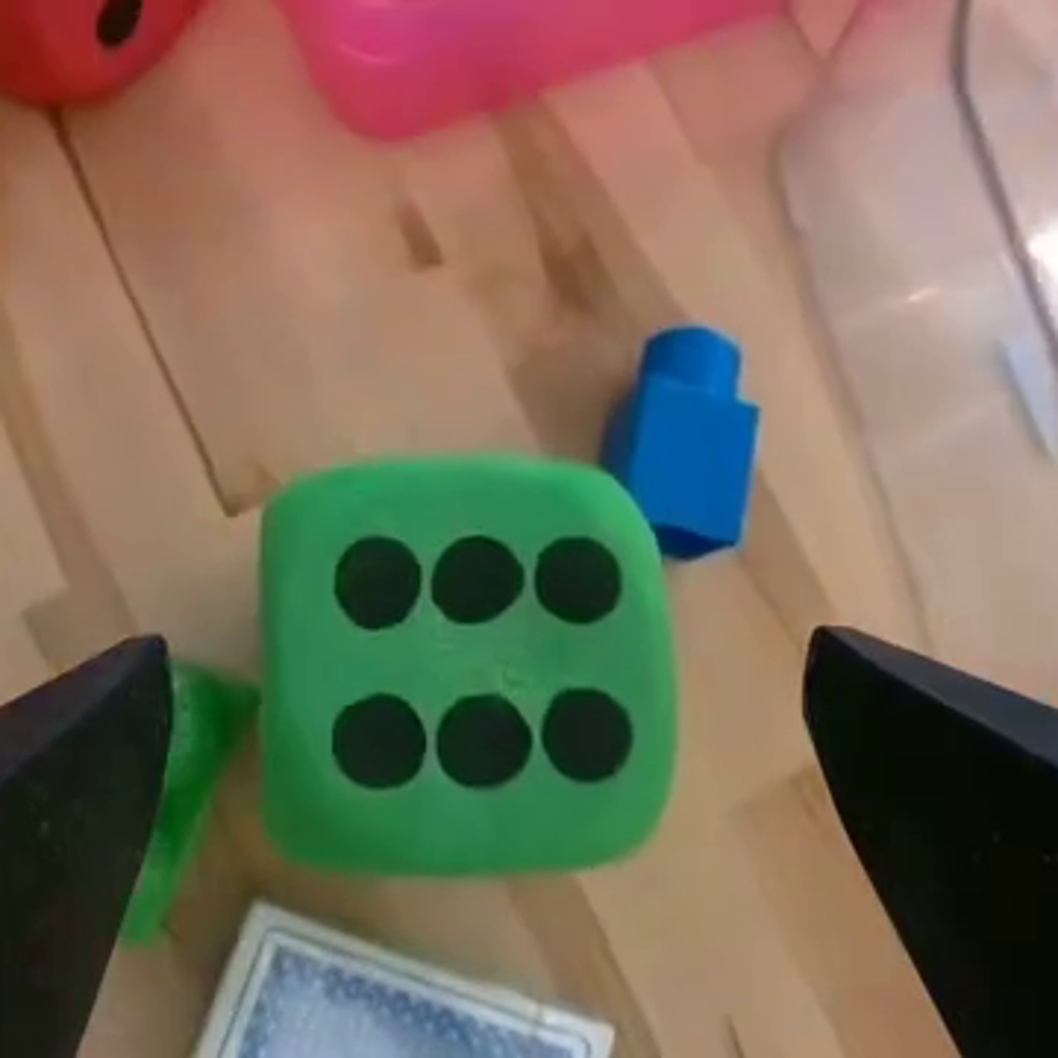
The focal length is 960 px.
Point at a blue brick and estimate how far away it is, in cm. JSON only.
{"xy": [689, 436], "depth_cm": 24.1}
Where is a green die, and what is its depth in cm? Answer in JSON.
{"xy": [471, 706], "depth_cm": 17.5}
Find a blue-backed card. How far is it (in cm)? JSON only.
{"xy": [412, 997], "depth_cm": 22.1}
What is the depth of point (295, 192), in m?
0.277
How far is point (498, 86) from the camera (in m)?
0.281
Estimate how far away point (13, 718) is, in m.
0.083
